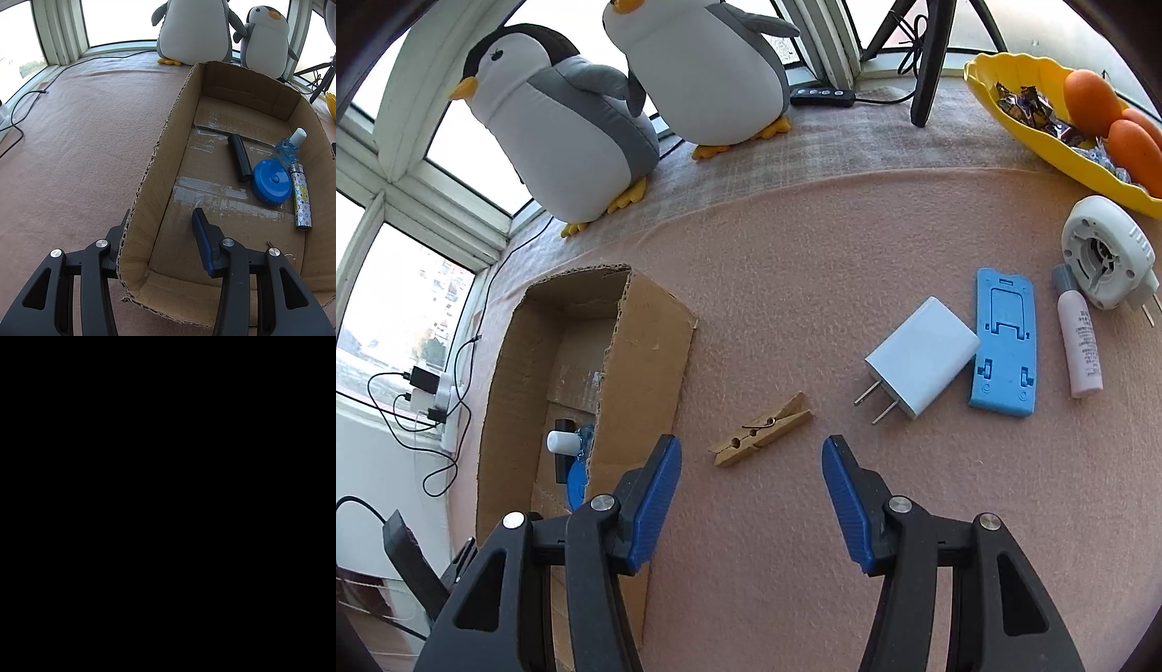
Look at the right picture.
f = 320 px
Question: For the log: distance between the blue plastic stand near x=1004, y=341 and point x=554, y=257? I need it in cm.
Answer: ~46.8 cm

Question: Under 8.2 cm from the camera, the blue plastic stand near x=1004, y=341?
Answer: nope

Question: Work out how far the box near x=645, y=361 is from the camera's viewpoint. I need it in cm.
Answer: ~16.0 cm

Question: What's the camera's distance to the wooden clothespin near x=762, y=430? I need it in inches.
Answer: ~6.1 in

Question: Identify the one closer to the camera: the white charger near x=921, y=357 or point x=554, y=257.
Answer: the white charger near x=921, y=357

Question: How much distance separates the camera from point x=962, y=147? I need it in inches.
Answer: ~6.5 in

